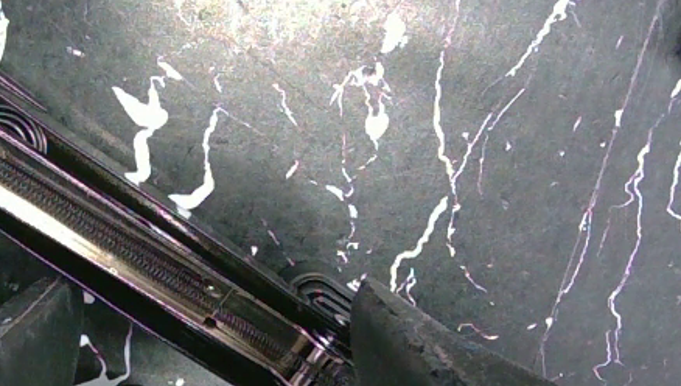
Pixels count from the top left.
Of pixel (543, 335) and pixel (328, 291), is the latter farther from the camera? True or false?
False.
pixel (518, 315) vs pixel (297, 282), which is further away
pixel (518, 315)
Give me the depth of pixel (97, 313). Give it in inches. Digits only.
6.1
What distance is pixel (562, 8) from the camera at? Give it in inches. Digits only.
7.1
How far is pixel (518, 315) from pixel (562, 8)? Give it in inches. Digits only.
3.2
